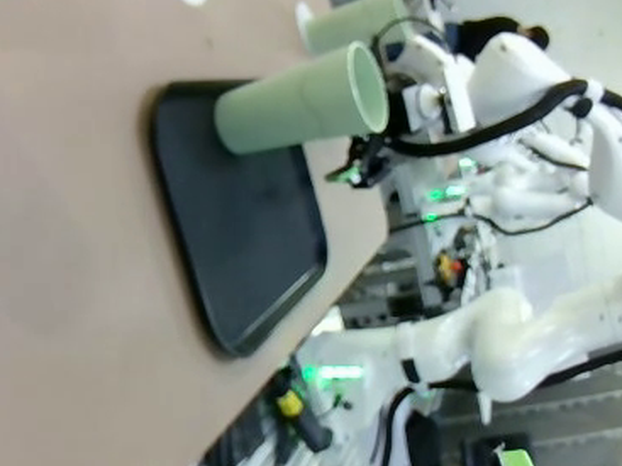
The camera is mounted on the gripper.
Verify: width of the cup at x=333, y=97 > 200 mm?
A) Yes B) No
B) No
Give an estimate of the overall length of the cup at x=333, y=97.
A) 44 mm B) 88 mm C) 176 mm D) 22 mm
C) 176 mm
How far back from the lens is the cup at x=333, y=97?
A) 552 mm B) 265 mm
A) 552 mm
